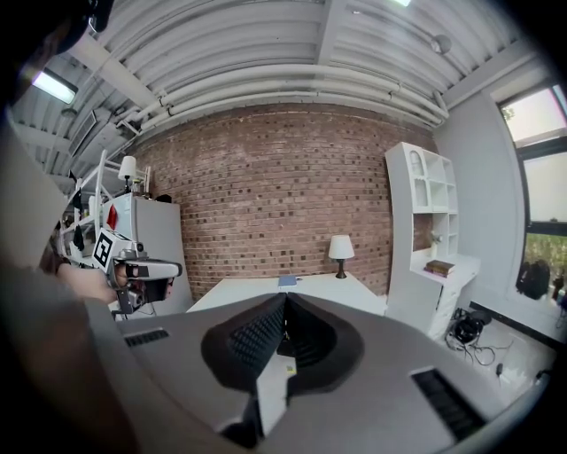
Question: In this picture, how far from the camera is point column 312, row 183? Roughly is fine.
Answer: Approx. 47 inches

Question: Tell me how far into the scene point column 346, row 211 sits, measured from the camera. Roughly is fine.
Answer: Approx. 48 inches

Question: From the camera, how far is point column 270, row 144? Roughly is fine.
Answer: Approx. 46 inches

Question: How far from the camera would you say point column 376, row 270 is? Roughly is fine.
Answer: Approx. 49 inches

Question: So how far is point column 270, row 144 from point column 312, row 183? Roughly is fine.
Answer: Approx. 22 inches

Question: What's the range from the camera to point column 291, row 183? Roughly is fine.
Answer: Approx. 47 inches

